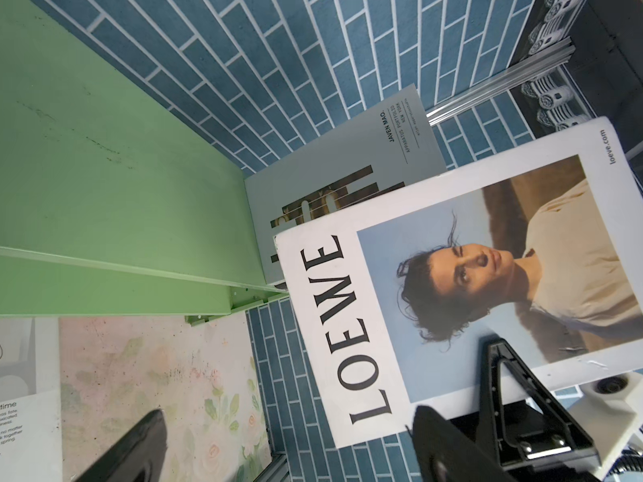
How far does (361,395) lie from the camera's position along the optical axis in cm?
20.8

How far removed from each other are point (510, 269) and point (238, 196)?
1.133 ft

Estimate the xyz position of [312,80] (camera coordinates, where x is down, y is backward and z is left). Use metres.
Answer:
(-0.300, -0.572, 0.025)

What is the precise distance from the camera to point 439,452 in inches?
2.99

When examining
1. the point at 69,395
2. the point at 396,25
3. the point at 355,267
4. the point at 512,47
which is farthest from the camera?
the point at 512,47

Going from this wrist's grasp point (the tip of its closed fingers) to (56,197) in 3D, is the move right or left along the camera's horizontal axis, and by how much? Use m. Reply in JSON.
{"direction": "left", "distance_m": 0.172}

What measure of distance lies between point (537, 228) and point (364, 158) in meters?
0.221

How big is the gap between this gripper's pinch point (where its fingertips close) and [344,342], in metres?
0.128

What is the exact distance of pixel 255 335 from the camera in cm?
84.9

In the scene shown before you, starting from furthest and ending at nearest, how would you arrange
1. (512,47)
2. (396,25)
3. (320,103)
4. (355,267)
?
(512,47)
(320,103)
(396,25)
(355,267)

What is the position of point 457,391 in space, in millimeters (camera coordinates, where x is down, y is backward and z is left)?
(107, -209, -101)

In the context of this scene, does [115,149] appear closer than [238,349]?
Yes

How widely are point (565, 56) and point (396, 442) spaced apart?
0.934m

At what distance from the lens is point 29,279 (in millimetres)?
243

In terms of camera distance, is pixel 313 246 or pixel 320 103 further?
pixel 320 103

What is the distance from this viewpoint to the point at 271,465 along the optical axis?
685mm

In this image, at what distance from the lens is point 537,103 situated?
0.737 meters

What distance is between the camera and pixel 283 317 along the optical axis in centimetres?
83.0

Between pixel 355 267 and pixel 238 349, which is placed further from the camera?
pixel 238 349

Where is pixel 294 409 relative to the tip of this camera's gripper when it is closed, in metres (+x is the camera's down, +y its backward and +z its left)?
(0.414, -0.680, 0.070)

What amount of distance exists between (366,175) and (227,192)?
201mm

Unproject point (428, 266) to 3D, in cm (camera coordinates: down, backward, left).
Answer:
(2.0, -22.0, -8.1)

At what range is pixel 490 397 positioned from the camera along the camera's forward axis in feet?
0.635

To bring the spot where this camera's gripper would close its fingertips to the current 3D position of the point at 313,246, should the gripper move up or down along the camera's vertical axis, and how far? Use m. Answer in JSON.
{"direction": "up", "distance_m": 0.053}

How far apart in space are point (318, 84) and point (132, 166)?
1.482 feet

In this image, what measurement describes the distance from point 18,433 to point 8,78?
13.07 inches

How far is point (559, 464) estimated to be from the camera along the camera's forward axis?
178mm
